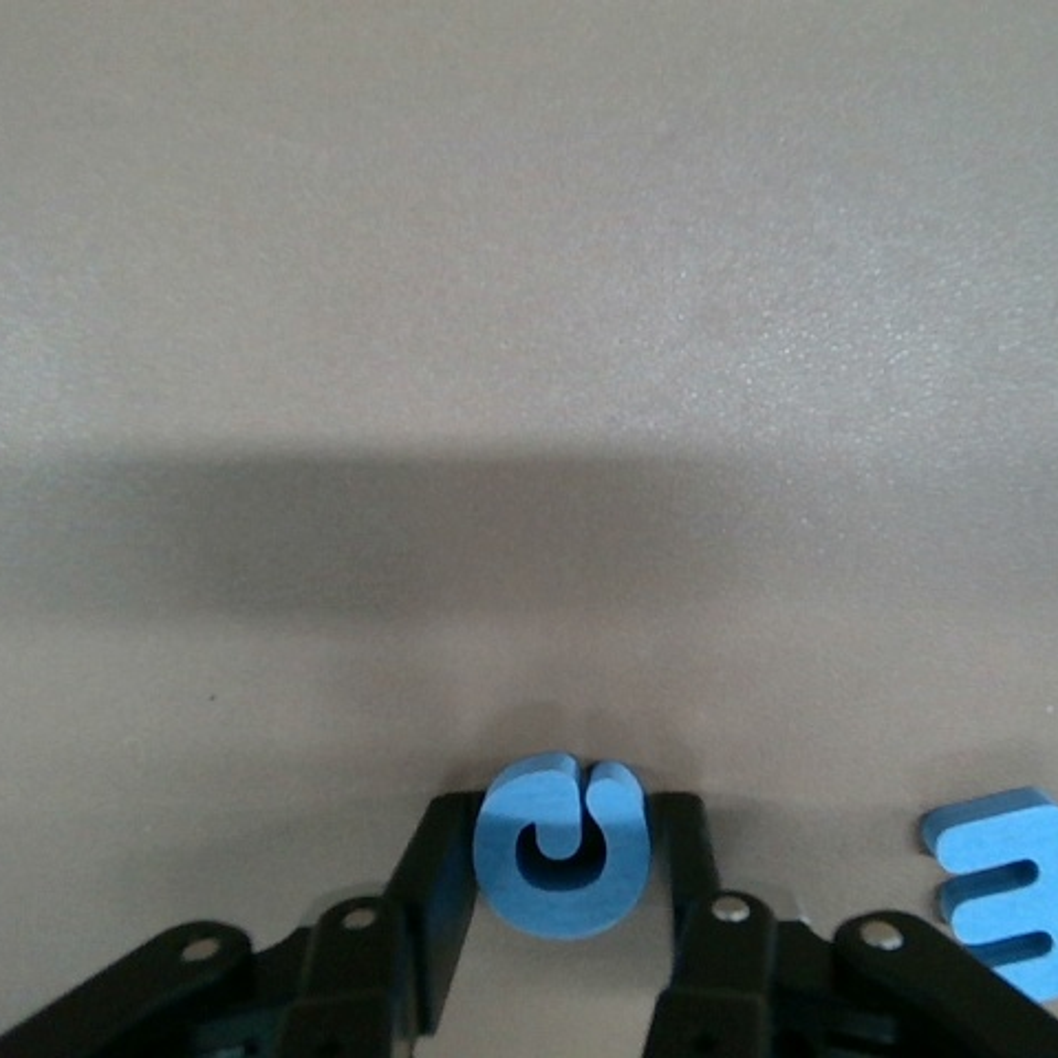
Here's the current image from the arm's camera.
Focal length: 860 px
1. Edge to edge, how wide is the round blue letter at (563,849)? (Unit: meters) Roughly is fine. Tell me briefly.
Roughly 0.03 m.
